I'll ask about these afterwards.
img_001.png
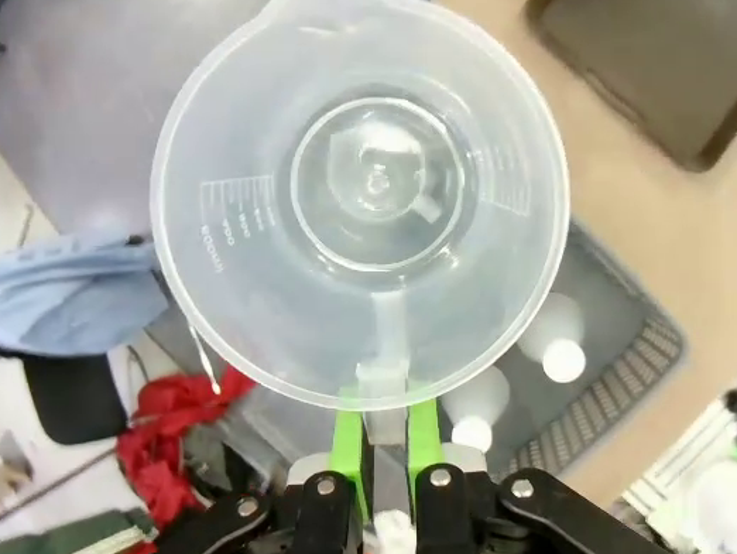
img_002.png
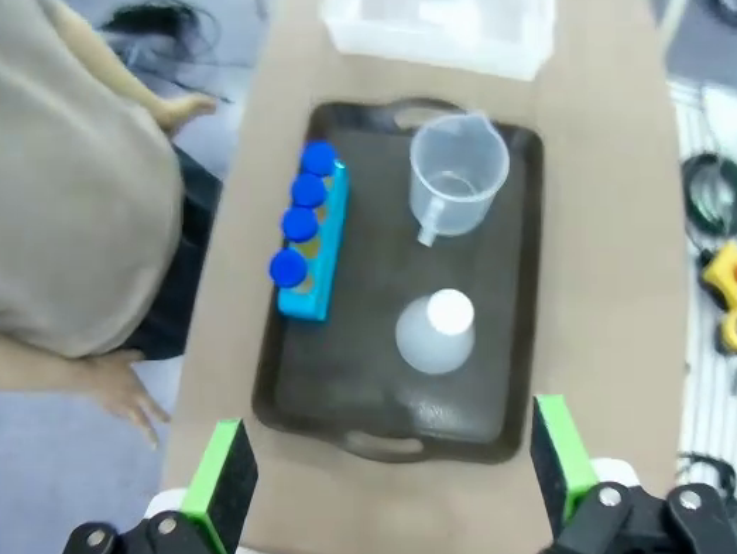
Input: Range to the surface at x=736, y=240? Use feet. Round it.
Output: approximately 2 ft
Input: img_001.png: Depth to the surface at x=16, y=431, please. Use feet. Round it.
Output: approximately 7 ft
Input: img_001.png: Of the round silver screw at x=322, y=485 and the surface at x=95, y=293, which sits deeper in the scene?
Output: the surface at x=95, y=293
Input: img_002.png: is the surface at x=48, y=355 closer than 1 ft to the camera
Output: no
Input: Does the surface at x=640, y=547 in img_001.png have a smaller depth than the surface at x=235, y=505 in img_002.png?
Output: yes
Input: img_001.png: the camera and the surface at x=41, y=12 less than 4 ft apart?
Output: no
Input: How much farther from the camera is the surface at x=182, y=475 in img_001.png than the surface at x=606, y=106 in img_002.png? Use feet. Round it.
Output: 3 ft
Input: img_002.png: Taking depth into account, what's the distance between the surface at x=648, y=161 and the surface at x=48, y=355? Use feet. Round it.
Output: approximately 3 ft
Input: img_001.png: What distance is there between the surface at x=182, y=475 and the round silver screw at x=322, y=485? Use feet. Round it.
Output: approximately 6 ft
